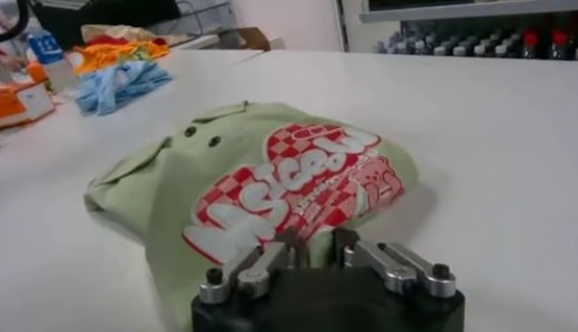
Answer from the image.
- From the camera, how far is the surface at 209,226? Measure in centimetres. A rough figure will do.
- Measured from the camera, the surface at 209,226 is 25 cm away.
- The surface at 569,269 and the surface at 209,226: distance? Measure in centimetres. A rough figure will do.
- As the crow flies, the surface at 569,269 to the surface at 209,226 is 22 cm.
- Depth to the surface at 504,78, please. Measure in centimetres. A rough figure will do.
- The camera depth at the surface at 504,78 is 38 cm.
- depth from camera for the surface at 570,203
Measure in centimetres. A rough figure will do.
- In this image, the depth of the surface at 570,203 is roughly 21 cm.
- Seen from the camera, which is farther off, the surface at 569,269 or the surface at 183,40?
- Comparing the surface at 183,40 and the surface at 569,269, the more distant object is the surface at 183,40.
- Give me the range from the camera to the surface at 210,249. Measure in centimetres. A rough figure will do.
- In this image, the depth of the surface at 210,249 is roughly 25 cm.
